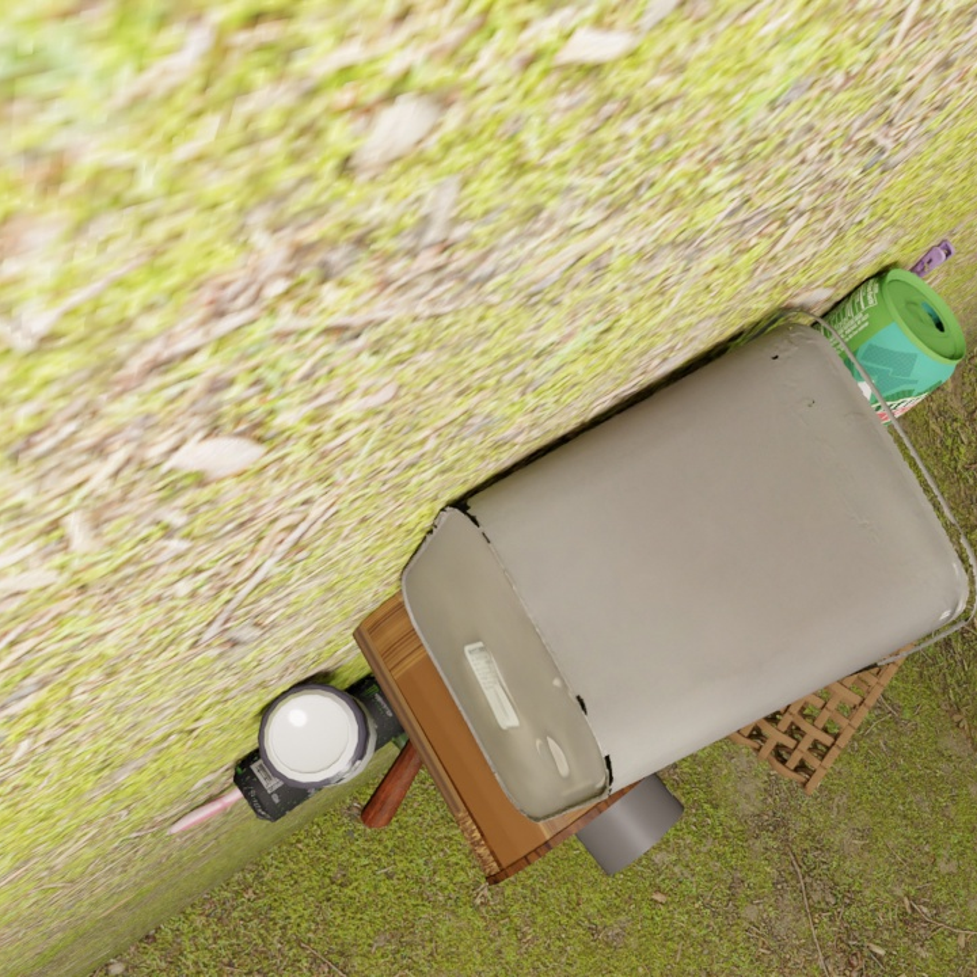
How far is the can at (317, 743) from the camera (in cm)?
81.9
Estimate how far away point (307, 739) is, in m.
0.93
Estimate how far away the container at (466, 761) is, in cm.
75.3
